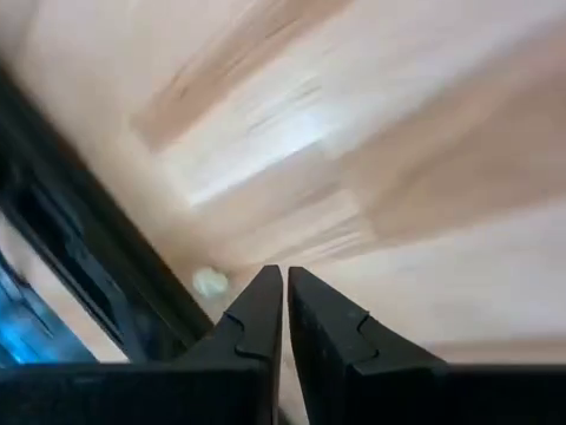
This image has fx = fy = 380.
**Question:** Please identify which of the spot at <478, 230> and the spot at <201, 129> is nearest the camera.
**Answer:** the spot at <478, 230>

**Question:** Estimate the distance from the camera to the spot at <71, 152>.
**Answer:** 17.6 centimetres

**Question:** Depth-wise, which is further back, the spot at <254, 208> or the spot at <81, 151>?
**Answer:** the spot at <81, 151>

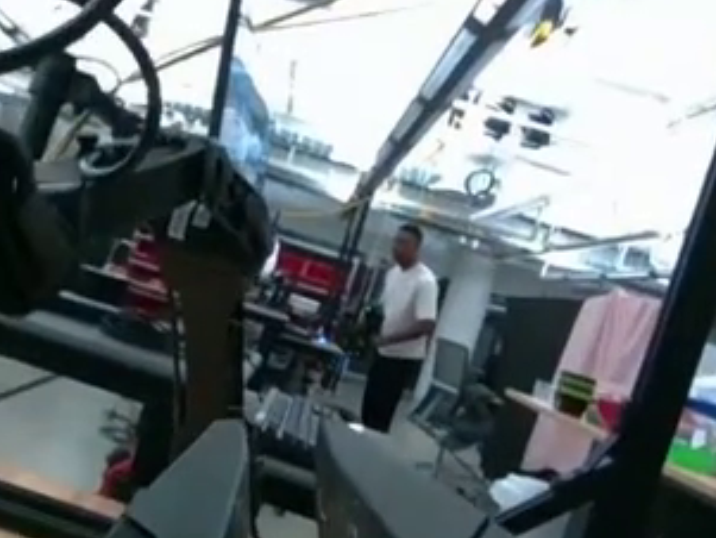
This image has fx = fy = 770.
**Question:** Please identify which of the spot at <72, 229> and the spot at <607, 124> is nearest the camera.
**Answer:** the spot at <72, 229>

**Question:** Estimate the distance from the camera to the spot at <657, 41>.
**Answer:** 438.7 centimetres

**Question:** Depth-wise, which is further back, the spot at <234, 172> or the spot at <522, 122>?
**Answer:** the spot at <522, 122>

